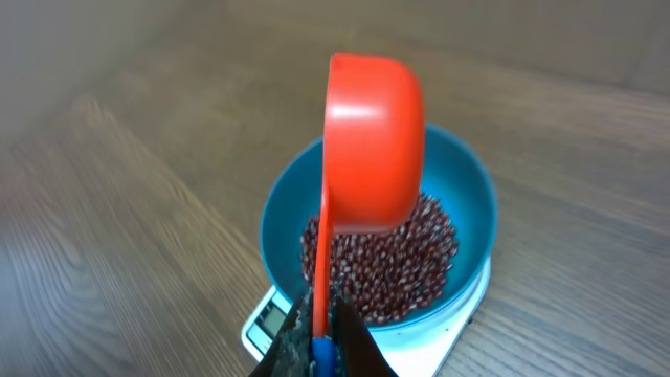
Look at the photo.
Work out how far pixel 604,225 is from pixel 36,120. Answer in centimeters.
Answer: About 98.8 centimeters
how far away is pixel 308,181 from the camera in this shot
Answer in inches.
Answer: About 12.0 inches
